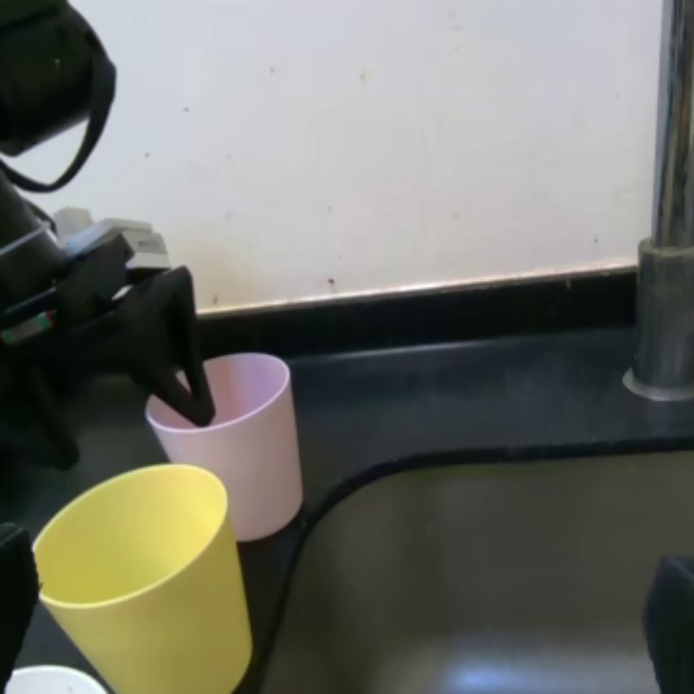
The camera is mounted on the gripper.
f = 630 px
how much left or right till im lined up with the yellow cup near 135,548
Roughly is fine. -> 4 inches to the left.
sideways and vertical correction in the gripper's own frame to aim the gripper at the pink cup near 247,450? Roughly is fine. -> 2 inches to the left, 5 inches down.
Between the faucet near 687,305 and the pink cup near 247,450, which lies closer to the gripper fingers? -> The pink cup.
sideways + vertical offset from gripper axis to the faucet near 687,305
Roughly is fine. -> 8 inches to the right, 3 inches down.
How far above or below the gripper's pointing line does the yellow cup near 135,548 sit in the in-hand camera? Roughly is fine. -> 5 inches down.
